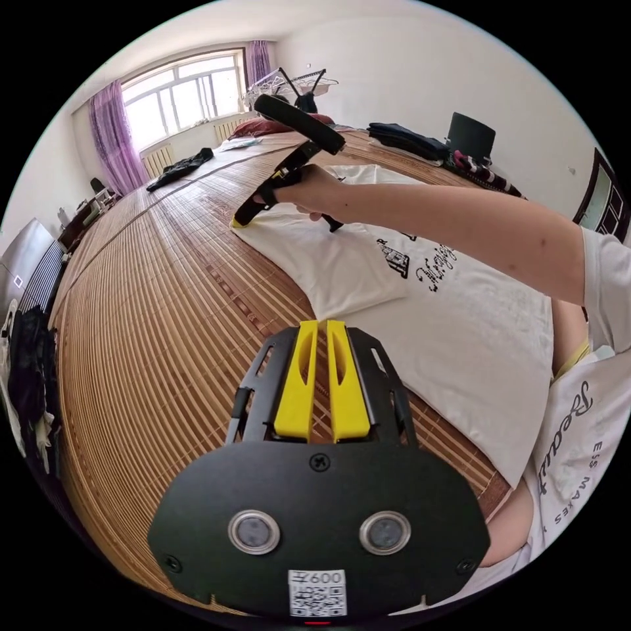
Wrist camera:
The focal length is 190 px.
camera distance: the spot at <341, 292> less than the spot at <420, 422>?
No

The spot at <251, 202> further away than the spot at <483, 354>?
Yes

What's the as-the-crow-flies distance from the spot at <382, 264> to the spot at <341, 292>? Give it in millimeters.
99mm

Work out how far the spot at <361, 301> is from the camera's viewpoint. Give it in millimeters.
270mm

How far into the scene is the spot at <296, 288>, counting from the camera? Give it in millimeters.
310mm

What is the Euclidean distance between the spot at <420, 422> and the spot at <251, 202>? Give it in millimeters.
456mm

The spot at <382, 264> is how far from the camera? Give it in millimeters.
306mm

